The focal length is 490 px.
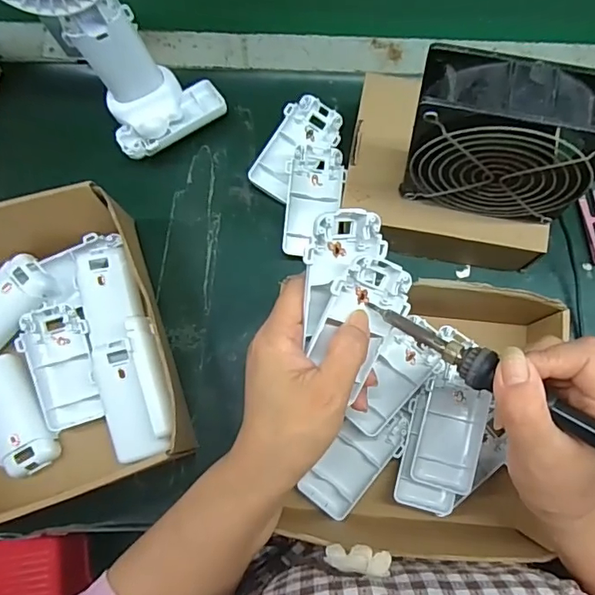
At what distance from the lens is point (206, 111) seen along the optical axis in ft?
1.503

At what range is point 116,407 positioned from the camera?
391mm

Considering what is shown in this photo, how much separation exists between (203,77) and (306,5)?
16.19 inches

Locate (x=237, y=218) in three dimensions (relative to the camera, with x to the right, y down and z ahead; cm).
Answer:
(-4.8, -6.7, 44.4)

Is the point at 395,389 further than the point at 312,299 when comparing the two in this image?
Yes

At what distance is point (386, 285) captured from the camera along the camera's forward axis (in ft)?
0.989

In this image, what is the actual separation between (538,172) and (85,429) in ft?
1.289

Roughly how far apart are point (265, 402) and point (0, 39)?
0.434 m

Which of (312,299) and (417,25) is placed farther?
(417,25)

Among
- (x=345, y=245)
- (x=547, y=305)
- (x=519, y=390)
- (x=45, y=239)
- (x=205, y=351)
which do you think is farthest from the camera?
(x=45, y=239)

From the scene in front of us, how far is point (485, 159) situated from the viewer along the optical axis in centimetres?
30.2

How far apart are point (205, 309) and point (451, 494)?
0.809 feet

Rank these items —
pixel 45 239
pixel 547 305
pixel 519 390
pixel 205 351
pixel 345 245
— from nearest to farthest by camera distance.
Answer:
pixel 519 390, pixel 345 245, pixel 547 305, pixel 205 351, pixel 45 239

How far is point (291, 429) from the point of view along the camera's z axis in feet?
0.890

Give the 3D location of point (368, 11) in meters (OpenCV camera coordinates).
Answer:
(0.117, -0.440, 0.786)

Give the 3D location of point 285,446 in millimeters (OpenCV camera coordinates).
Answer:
(-4, 84, 272)

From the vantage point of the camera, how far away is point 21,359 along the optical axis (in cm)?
40.9

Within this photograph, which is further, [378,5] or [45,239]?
[378,5]

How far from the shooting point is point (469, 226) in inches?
14.53

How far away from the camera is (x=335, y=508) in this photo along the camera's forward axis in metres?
0.370

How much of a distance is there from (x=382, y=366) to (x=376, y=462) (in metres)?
0.074

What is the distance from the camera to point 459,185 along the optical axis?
1.101ft

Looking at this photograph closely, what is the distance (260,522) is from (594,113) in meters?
0.308
